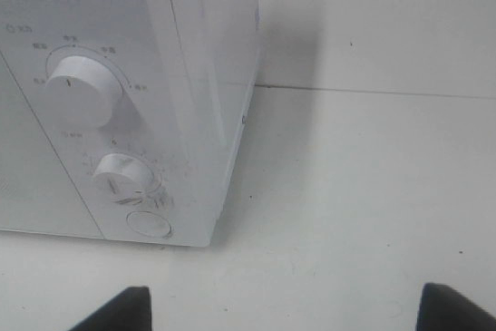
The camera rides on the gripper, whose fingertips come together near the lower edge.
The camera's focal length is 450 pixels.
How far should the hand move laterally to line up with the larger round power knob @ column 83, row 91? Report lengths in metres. 0.106 to the left
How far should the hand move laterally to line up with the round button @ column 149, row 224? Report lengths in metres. 0.105 to the left
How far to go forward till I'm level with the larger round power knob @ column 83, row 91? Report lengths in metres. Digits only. 0.154
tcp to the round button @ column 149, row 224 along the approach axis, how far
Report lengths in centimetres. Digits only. 23.9
